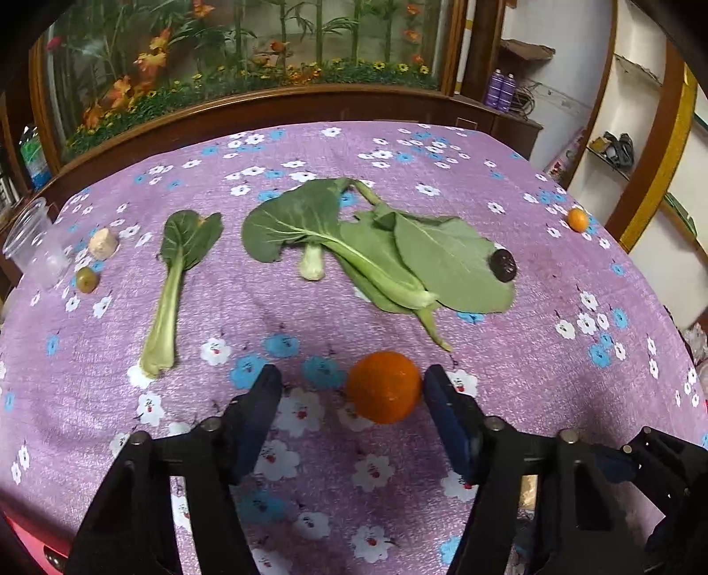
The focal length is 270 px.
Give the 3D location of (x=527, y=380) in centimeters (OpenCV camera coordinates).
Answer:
(10.9, 5.2, 14.0)

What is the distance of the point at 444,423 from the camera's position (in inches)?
3.34

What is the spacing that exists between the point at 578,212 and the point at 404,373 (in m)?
0.333

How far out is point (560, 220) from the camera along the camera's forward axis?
0.884ft

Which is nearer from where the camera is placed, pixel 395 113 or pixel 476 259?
pixel 476 259

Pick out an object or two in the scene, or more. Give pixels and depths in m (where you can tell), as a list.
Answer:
- orange mandarin [383,386]: 0.111 m
- wooden-framed glass case [248,66]
- single stalk [173,283]: 0.159 m
- clear plastic cup [31,243]
- dark fruit [503,264]: 0.184 m
- small orange fruit [578,219]: 0.248 m

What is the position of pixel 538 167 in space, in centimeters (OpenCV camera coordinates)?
(105.3, -74.3, 114.8)

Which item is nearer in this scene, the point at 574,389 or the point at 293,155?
the point at 574,389

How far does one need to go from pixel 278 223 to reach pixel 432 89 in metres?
1.241

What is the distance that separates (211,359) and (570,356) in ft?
0.791

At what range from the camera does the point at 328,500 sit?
98 millimetres

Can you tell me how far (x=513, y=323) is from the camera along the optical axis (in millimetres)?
166

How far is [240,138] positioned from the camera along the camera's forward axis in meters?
0.340

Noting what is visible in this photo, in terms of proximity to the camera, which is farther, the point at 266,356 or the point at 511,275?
the point at 511,275

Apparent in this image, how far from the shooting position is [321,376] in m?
0.137

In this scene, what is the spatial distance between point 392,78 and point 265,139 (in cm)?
94.1

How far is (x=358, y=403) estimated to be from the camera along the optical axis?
0.376 ft

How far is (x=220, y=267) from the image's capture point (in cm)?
18.1
